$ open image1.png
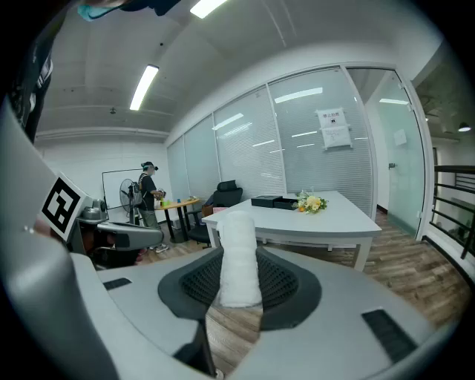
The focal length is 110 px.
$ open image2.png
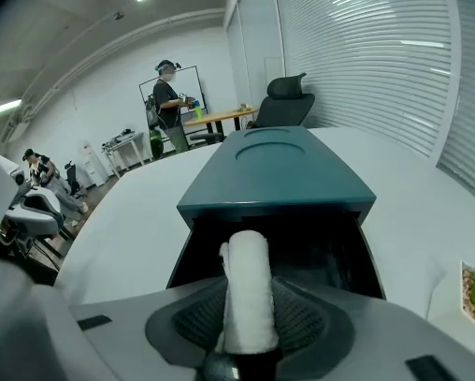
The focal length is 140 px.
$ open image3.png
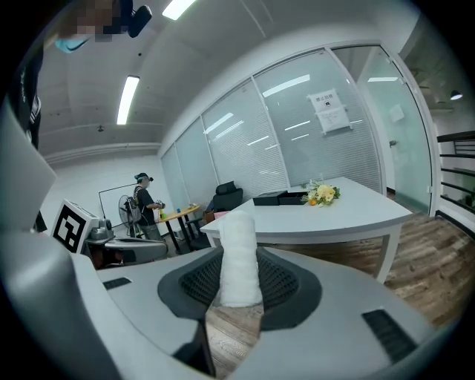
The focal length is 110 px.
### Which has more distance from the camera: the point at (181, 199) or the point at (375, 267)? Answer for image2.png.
The point at (181, 199).

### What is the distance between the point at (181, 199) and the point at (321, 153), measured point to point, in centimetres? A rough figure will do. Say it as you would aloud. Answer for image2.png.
Fifteen centimetres.

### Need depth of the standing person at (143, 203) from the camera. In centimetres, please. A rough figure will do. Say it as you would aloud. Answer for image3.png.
One hundred fifty-three centimetres.

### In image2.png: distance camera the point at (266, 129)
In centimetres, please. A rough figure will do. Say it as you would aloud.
Twenty-eight centimetres.

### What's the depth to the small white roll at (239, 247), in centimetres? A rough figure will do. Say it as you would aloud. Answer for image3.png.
Ten centimetres.

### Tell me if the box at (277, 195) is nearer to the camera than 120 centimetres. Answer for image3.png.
Yes.

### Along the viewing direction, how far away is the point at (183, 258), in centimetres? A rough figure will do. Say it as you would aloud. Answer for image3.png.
Seven centimetres.

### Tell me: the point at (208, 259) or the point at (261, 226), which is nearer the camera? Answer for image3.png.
The point at (208, 259).

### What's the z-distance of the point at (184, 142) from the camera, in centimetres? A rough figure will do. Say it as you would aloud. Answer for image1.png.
Two hundred fifty-eight centimetres.

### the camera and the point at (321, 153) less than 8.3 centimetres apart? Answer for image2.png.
No.

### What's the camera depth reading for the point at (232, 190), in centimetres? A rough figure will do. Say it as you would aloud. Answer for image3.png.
One hundred sixty-five centimetres.

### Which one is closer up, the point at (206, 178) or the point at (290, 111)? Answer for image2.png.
The point at (206, 178).

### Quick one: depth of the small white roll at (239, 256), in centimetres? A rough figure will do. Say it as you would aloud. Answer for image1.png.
Nine centimetres.

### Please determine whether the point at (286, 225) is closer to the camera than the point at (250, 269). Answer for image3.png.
No.

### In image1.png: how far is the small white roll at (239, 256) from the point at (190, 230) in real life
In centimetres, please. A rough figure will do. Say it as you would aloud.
One hundred fifty-two centimetres.

